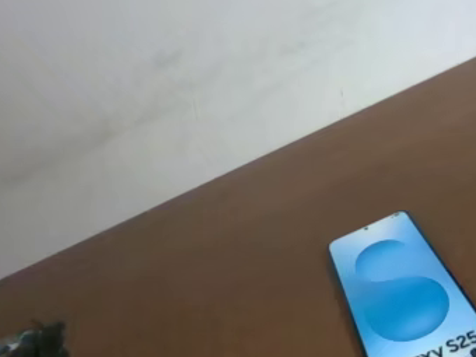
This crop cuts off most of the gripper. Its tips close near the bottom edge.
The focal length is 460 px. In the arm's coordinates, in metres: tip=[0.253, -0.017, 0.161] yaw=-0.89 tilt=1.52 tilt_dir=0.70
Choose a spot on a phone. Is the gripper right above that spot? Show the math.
Phone: at (423, 328)
Where the gripper would land: below the image
Gap right in the image ≈ 0.024 m
Gap up in the image ≈ 0.146 m
Image right, in the arm's axes = (cos(yaw), sin(yaw)) = (cos(-0.89), sin(-0.89)) = (0.629, -0.777)
Image up, in the arm's axes = (-sin(yaw), cos(yaw)) = (0.777, 0.629)
Move = gap right · image right + gap up · image up = 0.024 · (0.629, -0.777) + 0.146 · (0.777, 0.629) = (0.129, 0.073) m
Goal = tip + move = (0.253, -0.017) + (0.129, 0.073) = (0.382, 0.056) m
Distance to move = √(0.129² + 0.073²) = 0.148 m
Lined up (within 0.02 m)? 0.148 ≥ 0.02, so no
